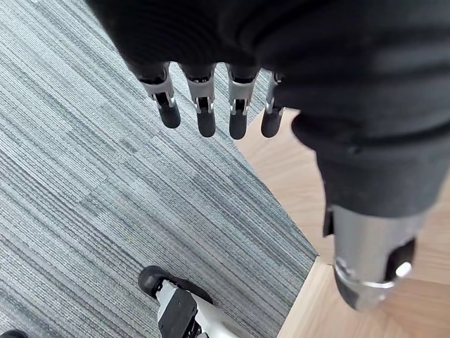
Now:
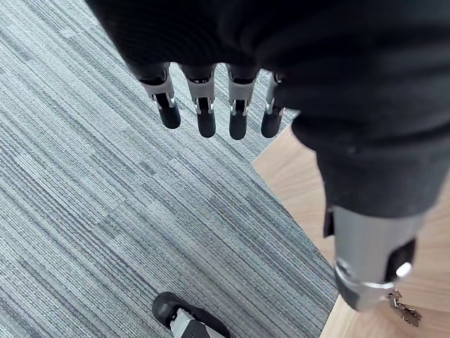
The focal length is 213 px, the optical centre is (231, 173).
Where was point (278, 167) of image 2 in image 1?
[259, 147]
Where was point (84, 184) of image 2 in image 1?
[63, 162]
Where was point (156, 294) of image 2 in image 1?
[142, 268]
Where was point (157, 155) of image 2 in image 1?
[138, 133]
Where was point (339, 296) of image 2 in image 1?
[313, 265]
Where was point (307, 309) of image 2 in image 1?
[284, 278]
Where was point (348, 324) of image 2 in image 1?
[320, 289]
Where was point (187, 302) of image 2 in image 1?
[172, 274]
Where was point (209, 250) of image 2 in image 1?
[192, 226]
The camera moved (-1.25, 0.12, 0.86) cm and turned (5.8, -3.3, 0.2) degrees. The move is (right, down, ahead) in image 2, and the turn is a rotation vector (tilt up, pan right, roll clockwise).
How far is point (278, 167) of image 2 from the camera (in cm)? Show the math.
In image 1: (259, 147)
Lens distortion: small
Corrected for the turn = (259, 147) rotated by (-5.8, 3.3, -0.2) degrees = (271, 168)
Parallax in x = 271 - 278 = -7 px, too small to triangulate
Depth by eye ≈ 47.4 cm
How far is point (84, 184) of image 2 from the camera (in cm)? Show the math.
In image 1: (63, 162)
Lens distortion: small
Corrected for the turn = (63, 162) rotated by (-5.8, 3.3, -0.2) degrees = (82, 184)
Parallax in x = 82 - 84 = -2 px, too small to triangulate
Depth by eye ≈ 50.2 cm
